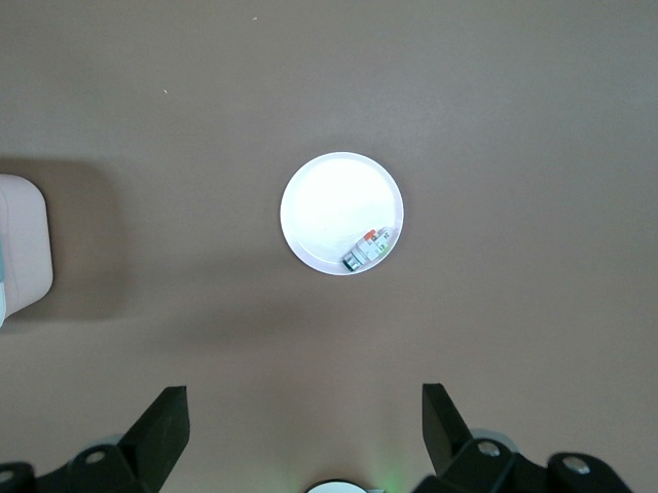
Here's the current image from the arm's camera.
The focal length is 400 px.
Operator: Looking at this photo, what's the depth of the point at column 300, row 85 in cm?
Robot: 58.2cm
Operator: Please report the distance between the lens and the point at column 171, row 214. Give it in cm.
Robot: 61.2cm
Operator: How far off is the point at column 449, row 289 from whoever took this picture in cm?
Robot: 63.4cm
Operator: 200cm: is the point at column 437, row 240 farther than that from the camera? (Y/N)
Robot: N
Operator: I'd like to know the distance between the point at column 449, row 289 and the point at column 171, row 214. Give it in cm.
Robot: 45.2cm
